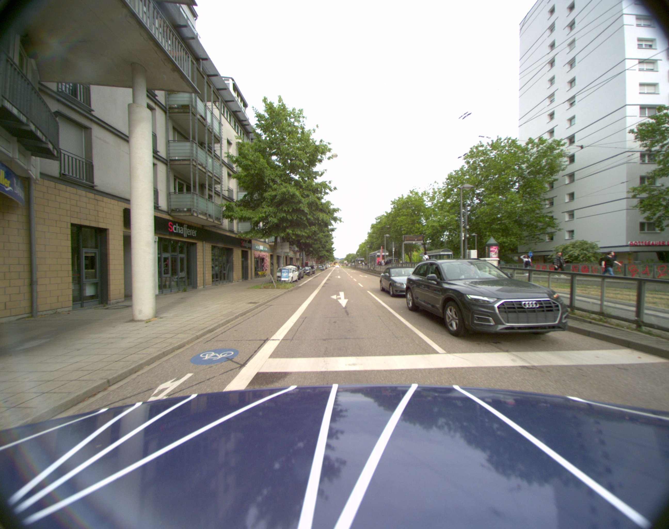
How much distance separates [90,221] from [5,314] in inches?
145

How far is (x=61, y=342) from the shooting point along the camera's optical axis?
518cm

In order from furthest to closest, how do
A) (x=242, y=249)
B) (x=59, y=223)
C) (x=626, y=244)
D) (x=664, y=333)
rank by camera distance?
(x=626, y=244) > (x=242, y=249) > (x=59, y=223) > (x=664, y=333)

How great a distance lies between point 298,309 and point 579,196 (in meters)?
45.1

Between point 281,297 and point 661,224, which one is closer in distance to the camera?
point 281,297

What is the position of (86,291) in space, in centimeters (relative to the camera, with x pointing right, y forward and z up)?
(-951, 895, -92)

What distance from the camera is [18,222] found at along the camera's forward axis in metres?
6.61

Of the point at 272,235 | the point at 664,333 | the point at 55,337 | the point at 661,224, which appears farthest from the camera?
the point at 661,224

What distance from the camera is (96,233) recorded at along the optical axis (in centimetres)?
910

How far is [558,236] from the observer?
36.7 m

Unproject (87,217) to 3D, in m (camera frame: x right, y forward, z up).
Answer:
(-8.93, 8.44, 1.77)

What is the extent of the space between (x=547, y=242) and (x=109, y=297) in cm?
5294

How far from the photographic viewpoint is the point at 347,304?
35.2ft

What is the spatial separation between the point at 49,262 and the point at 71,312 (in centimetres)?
188

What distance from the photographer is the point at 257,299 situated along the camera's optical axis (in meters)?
11.5

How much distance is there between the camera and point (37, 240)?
23.0 ft

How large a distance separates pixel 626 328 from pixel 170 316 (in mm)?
11892

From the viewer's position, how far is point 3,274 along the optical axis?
6.32 metres

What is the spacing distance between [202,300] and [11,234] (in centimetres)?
605

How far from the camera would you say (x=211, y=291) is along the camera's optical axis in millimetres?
14808

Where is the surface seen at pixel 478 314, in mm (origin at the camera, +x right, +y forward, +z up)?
(2597, 4275, -853)

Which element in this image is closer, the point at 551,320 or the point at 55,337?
the point at 551,320
